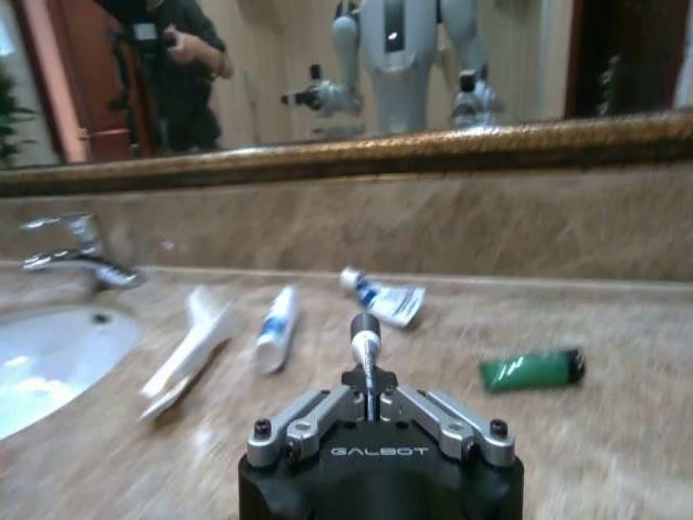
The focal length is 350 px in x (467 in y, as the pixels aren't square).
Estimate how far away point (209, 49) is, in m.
1.428
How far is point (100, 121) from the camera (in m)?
2.121
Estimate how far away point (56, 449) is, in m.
0.372
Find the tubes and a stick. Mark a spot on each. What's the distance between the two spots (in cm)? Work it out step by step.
Tubes: at (275, 327), depth ~ 44.1 cm
Stick: at (191, 352), depth ~ 41.9 cm
Offset across the image ~ 9.9 cm
Depth offset = 44.1 - 41.9 = 2.2 cm
Straight-line distance = sqrt(offset across the image**2 + depth offset**2) = sqrt(9.9**2 + 2.2**2) = 10.1 cm
